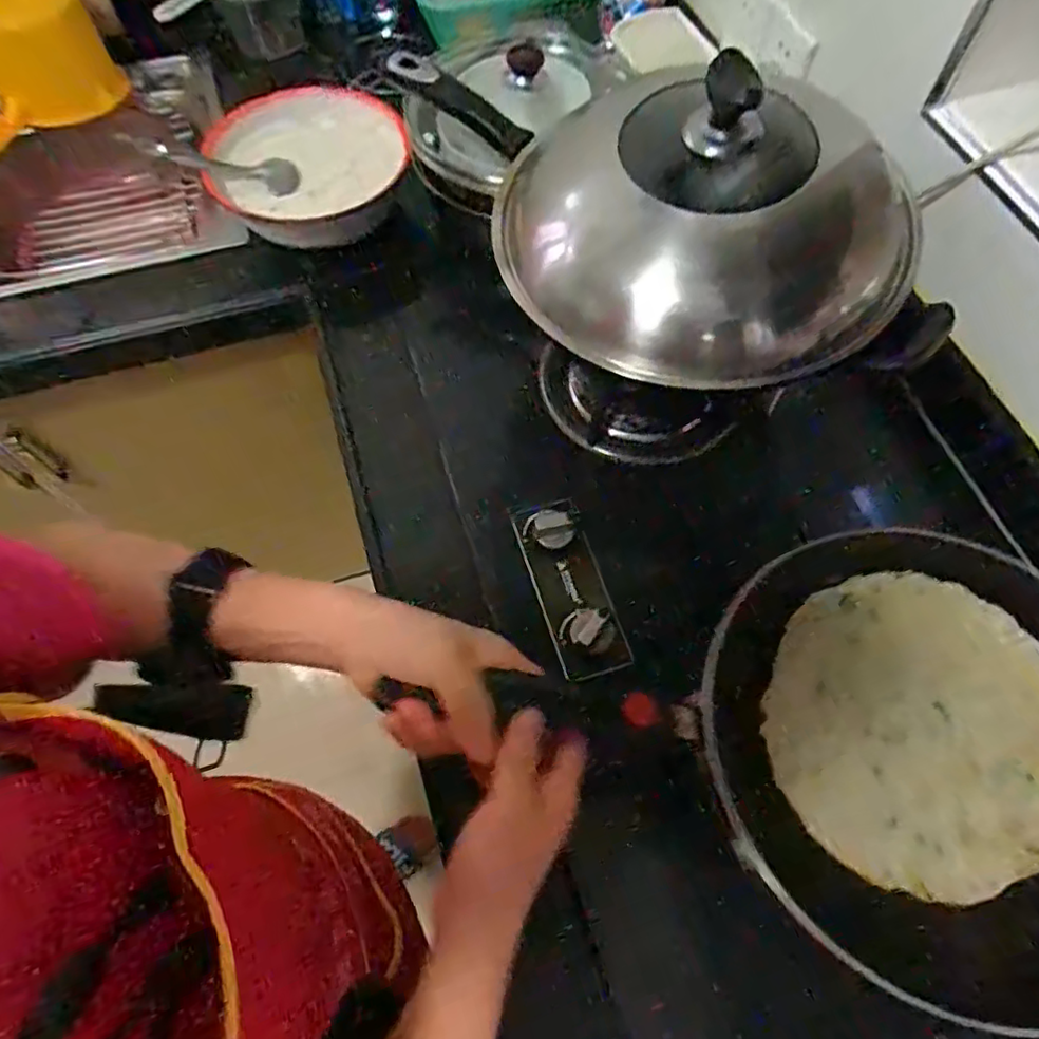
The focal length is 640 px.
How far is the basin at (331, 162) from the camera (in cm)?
75.3
